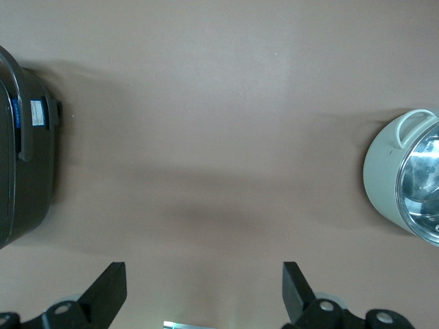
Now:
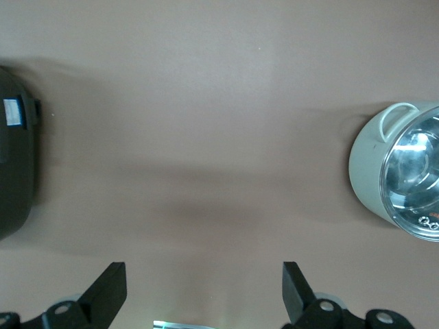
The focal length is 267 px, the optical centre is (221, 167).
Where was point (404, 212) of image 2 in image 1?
[420, 219]
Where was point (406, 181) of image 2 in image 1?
[422, 188]
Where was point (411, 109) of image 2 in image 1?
[429, 116]
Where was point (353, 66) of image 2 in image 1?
[369, 72]
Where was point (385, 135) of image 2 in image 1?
[402, 141]
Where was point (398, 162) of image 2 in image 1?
[414, 169]
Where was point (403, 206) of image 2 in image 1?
[419, 213]
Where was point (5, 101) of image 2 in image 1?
[31, 102]
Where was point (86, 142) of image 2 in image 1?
[103, 143]
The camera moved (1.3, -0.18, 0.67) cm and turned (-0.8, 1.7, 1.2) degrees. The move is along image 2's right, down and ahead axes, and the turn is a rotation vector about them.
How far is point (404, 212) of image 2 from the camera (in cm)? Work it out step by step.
Same point in image 1: (420, 219)
Lens distortion: small
Corrected for the turn = (420, 219) rotated by (0.8, -1.7, -1.2) degrees = (408, 210)
Shift in x = 408 - 404 = 4 px, too small to triangulate
Depth by eye ≈ 50.3 cm
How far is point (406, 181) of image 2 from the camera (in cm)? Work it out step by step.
Same point in image 1: (422, 188)
Lens distortion: small
Corrected for the turn = (422, 188) rotated by (0.8, -1.7, -1.2) degrees = (410, 180)
Shift in x = 410 - 406 = 4 px, too small to triangulate
Depth by eye ≈ 51.7 cm
